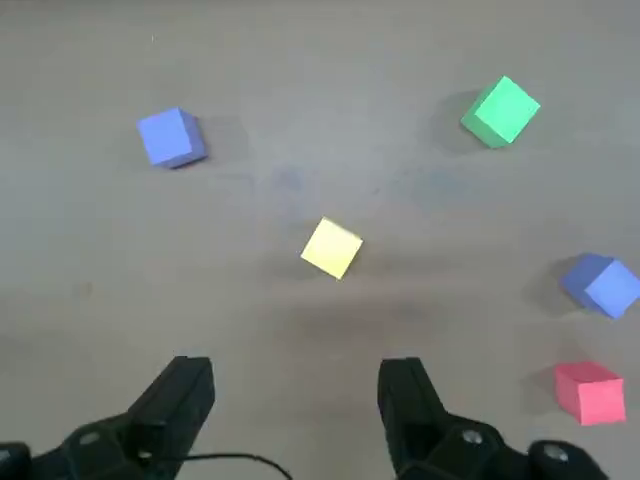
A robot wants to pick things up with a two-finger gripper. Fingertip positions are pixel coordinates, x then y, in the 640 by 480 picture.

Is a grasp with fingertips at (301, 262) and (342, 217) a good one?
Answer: Yes

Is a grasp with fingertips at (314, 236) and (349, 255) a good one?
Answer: No

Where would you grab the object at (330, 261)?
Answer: [[306, 231], [357, 261]]

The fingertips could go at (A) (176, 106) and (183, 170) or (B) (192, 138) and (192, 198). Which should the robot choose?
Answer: A

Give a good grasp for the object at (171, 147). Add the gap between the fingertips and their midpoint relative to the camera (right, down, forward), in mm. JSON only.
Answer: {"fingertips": [[164, 170], [189, 110]], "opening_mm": 90, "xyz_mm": [-202, -143, 531]}

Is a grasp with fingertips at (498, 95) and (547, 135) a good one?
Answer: No

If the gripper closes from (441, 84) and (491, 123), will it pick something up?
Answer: No

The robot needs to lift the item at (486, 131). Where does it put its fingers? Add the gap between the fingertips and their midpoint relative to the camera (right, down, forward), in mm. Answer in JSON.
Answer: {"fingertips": [[472, 95], [521, 134]], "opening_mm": 85, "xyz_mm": [233, -173, 516]}

